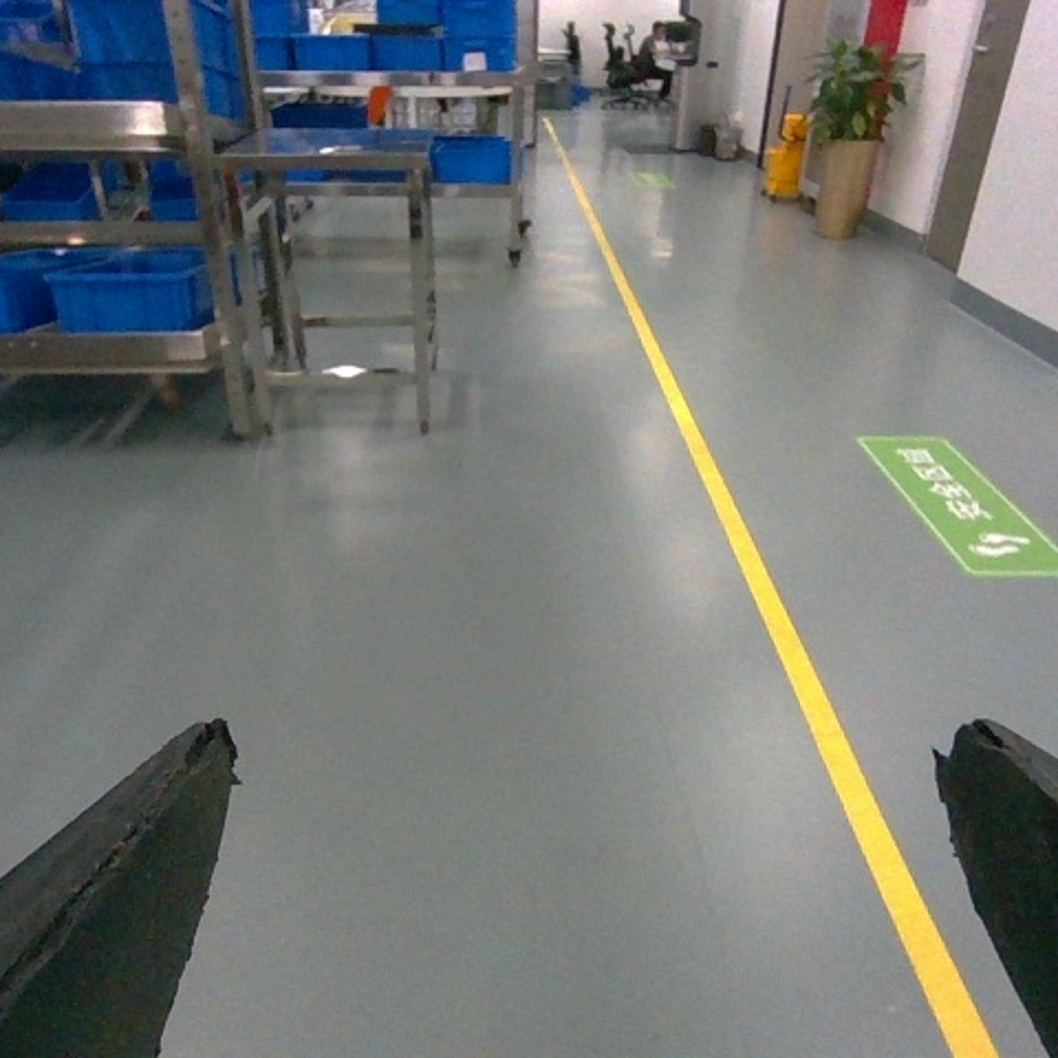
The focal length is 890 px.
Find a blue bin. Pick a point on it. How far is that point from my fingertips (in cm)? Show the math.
Where the fingertips would meet: at (576, 749), depth ≈ 10.1 cm
Blue bin: at (159, 287), depth ≈ 230.4 cm
Ahead = object depth − fingertip depth = 230.4 − 10.1 = 220.3 cm
Right of the fingertips ≈ -89.0 cm
Down from the fingertips ≈ -70.7 cm
Total distance = √(ahead² + right² + down²) = √(220.3² + (-89.0)² + (-70.7)²) = 247.9 cm
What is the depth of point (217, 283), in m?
2.388
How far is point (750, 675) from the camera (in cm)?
168.0
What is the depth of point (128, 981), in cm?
7.7
